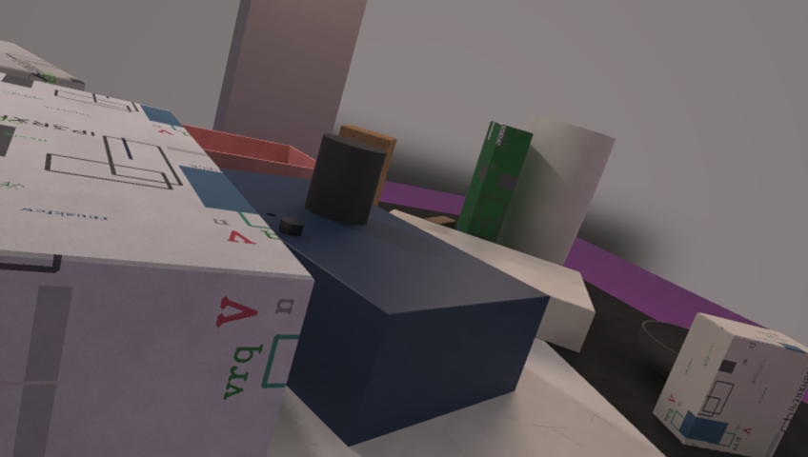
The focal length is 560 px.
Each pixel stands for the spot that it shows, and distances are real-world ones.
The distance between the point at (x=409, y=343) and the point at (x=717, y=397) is 0.209 m.
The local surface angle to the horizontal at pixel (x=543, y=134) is 90°.
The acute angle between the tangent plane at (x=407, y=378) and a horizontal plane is 90°.
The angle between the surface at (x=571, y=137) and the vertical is 0°.
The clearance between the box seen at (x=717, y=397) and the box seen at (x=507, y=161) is 0.245 m.
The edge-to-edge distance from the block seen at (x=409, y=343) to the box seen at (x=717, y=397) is 0.103 m.
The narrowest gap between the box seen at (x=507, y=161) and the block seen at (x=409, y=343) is 0.172 m.
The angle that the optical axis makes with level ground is 13°.
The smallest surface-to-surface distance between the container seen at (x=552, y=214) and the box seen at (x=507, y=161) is 0.016 m.
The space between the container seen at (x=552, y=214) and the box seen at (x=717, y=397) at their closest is 0.294 m.
